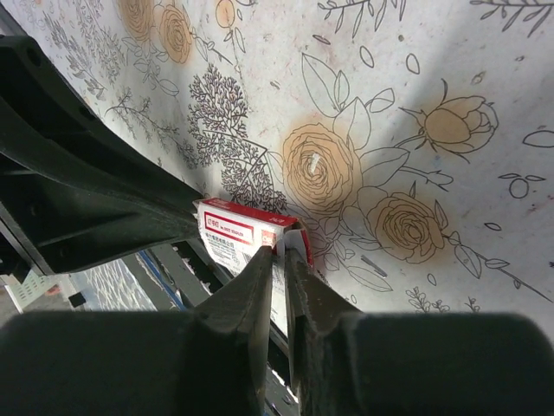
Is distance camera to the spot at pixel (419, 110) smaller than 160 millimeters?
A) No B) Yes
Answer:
B)
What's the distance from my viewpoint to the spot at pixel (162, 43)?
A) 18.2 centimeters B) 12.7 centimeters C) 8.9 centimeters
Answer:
A)
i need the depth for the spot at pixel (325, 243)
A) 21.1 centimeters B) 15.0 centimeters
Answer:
B)
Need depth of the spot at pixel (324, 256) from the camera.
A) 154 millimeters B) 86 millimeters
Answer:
A)
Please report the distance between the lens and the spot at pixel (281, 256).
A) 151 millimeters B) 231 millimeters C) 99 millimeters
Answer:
A)
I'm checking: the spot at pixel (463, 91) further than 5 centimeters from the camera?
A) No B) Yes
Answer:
B)
